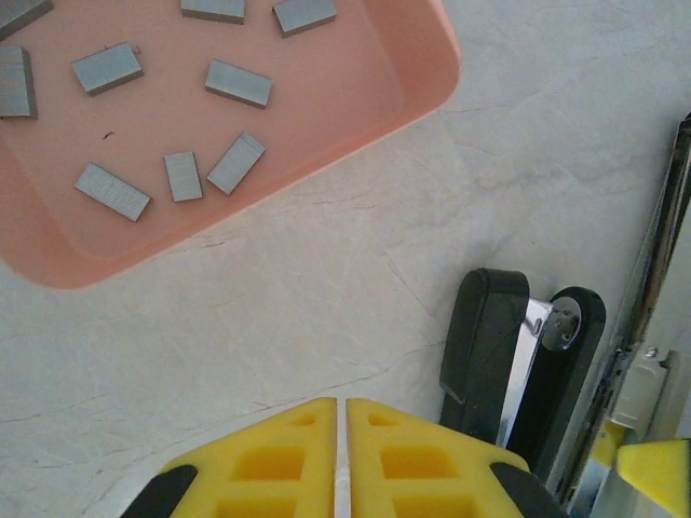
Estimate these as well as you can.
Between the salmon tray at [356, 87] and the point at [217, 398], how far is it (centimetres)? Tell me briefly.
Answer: 15.9 centimeters
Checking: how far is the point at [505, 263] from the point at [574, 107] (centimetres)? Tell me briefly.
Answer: They're about 9.5 centimeters apart.
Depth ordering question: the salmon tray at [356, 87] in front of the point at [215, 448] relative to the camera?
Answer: nope
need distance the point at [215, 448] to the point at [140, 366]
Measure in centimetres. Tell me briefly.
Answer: Around 13.7 centimeters.
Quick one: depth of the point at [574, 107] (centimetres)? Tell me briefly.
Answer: Depth: 23.1 centimeters.
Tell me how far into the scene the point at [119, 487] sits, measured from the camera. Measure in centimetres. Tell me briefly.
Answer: The camera is 18.6 centimeters from the point at [119, 487].
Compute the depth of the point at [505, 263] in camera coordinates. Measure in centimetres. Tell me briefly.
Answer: 22.5 centimeters or so.
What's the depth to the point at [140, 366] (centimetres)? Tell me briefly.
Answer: Estimated at 18.5 centimeters.
